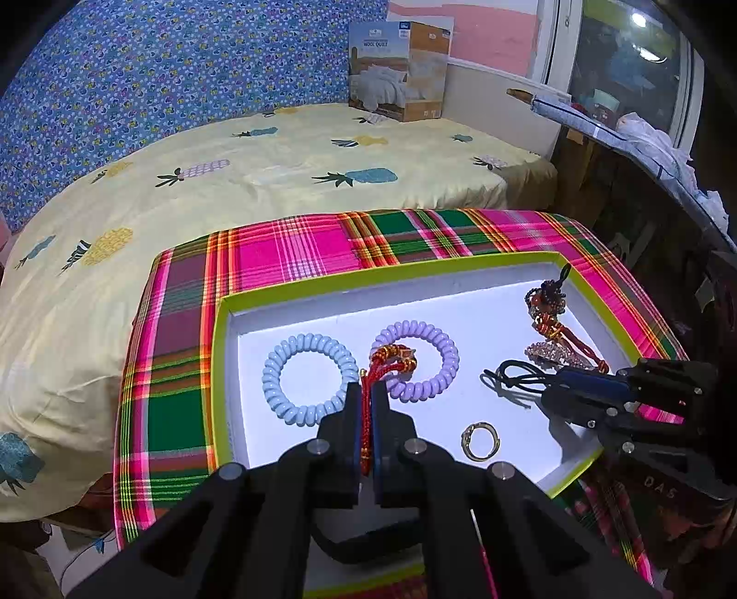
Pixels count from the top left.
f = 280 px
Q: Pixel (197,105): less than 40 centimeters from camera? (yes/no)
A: No
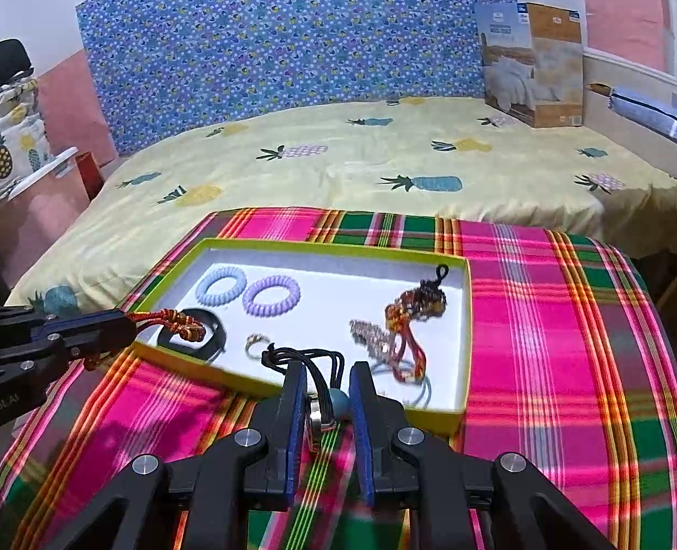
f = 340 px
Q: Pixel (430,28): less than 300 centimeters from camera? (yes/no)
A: Yes
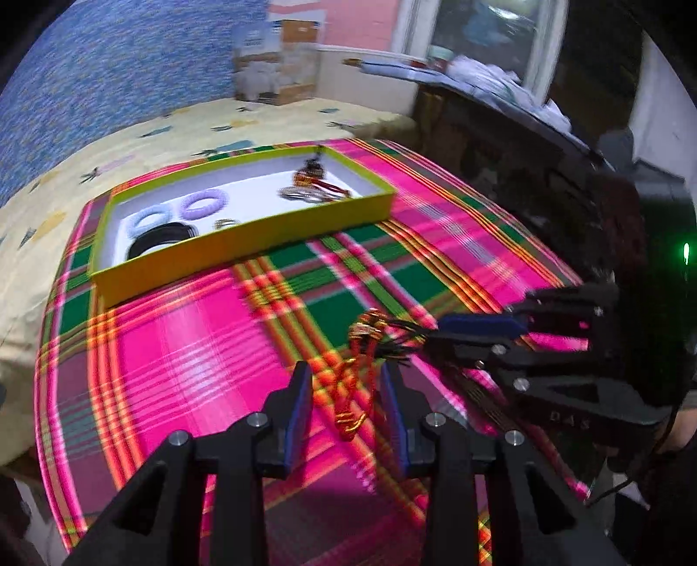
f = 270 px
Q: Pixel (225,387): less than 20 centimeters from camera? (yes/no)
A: Yes
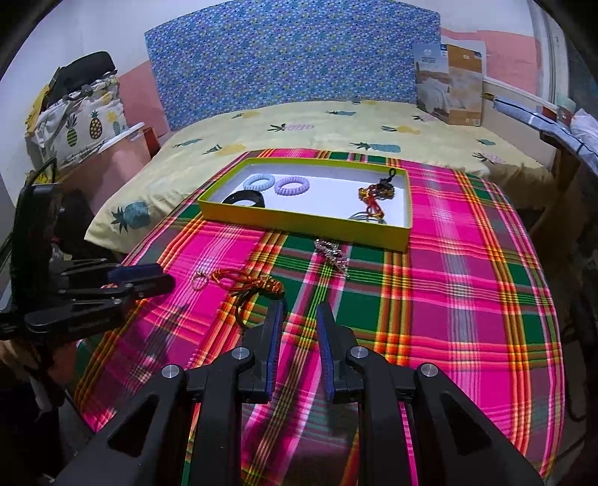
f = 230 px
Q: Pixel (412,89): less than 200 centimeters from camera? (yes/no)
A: Yes
